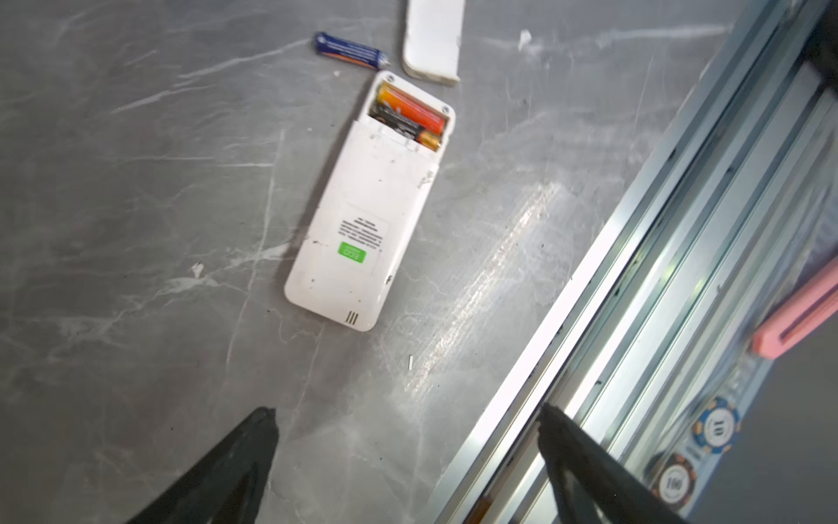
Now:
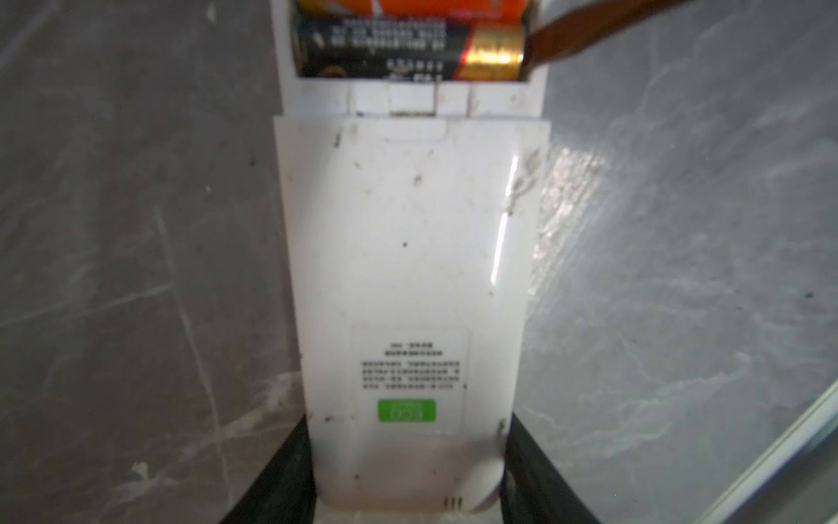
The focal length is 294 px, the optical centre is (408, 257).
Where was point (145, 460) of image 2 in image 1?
[203, 263]
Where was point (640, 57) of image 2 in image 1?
[478, 135]
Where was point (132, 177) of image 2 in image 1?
[278, 114]
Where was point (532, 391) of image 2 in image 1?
[429, 267]
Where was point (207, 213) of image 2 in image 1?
[305, 138]
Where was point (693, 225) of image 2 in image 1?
[498, 201]
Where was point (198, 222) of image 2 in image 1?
[299, 140]
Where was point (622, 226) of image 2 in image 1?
[472, 194]
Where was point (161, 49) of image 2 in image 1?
[313, 77]
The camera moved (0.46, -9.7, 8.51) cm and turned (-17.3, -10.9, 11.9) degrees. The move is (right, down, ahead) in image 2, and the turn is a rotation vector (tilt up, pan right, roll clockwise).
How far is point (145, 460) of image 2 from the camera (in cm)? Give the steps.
Same point in image 1: (203, 263)
Lens distortion: small, but non-square pixels can throw off triangulation
Depth ~ 10.3 cm
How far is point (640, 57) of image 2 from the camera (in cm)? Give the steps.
Same point in image 1: (478, 135)
Lens distortion: small, but non-square pixels can throw off triangulation
Depth ~ 6.7 cm
